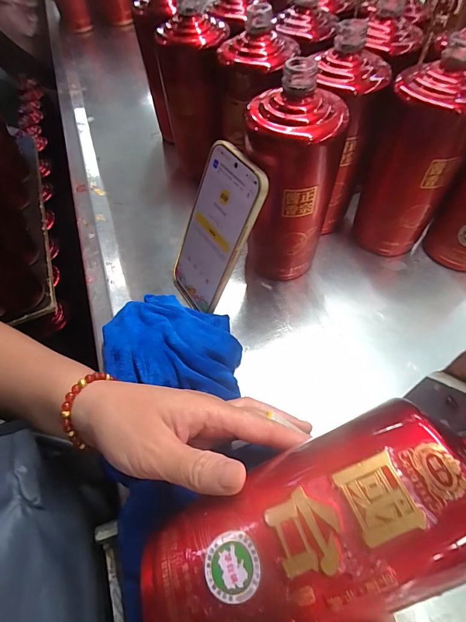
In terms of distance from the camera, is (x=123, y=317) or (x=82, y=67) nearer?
(x=123, y=317)

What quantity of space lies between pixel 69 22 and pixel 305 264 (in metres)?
0.853

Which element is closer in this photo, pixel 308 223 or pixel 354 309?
pixel 308 223

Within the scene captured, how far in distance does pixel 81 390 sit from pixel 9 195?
576mm

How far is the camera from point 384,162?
345 mm

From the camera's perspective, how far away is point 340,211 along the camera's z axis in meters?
0.406

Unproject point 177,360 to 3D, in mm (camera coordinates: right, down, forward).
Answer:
(-49, 44, 302)

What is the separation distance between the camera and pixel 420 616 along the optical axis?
0.229m

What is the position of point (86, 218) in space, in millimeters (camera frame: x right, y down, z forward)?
(-192, -122, 449)

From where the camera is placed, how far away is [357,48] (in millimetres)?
282

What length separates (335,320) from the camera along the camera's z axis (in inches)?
14.14

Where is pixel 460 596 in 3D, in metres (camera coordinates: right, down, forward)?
(0.156, 0.195, 0.234)

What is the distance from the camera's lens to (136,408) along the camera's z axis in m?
0.215

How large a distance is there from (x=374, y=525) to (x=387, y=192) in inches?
12.58

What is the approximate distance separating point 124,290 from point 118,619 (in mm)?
284

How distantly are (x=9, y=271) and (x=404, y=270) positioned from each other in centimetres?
57.3

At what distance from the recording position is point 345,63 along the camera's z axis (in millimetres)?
280

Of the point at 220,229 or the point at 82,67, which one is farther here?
the point at 82,67

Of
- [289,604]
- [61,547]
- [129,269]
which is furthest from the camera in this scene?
[129,269]

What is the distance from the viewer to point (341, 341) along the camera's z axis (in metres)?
0.346

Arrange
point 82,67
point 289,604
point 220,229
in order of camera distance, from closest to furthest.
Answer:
point 289,604
point 220,229
point 82,67

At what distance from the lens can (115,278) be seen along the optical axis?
39.8cm

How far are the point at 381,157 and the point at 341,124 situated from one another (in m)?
0.109
